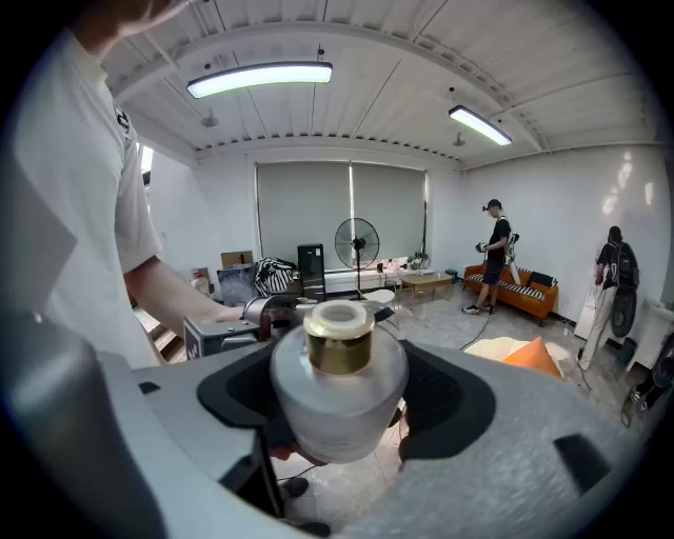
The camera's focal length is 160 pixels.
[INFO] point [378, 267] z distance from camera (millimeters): 3357
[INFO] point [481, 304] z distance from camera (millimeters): 2144
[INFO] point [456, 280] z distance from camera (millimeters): 3553
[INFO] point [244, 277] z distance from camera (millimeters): 2257
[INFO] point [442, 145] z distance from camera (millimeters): 2466
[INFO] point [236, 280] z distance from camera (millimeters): 2233
